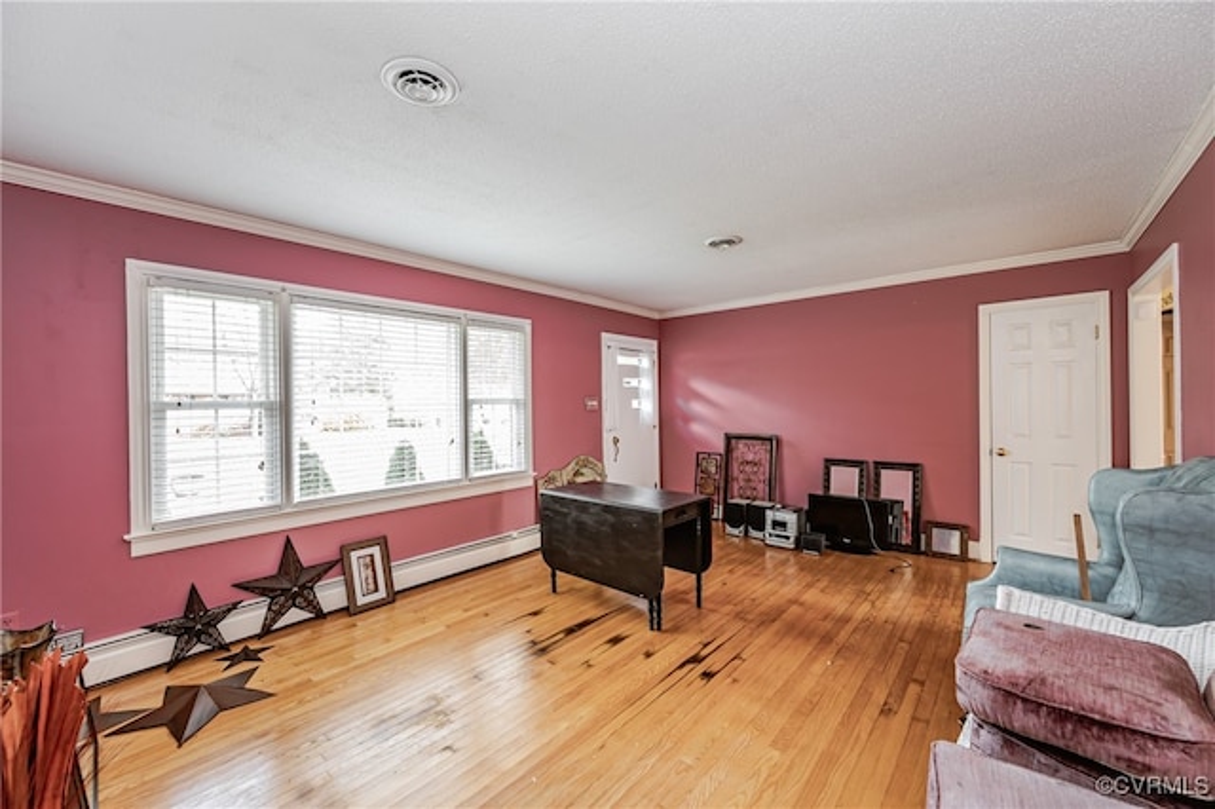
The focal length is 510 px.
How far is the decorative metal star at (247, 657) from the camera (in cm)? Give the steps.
Edges: (216, 659), (272, 646)
Physical size ≈ 30.5 cm
Size in pixels = sqrt((272 - 216)^2 + (659 - 646)^2) = 57 px
Depth = focal length * physical size / size in pixels = 510 * 30.5 / 57 = 272.9 cm
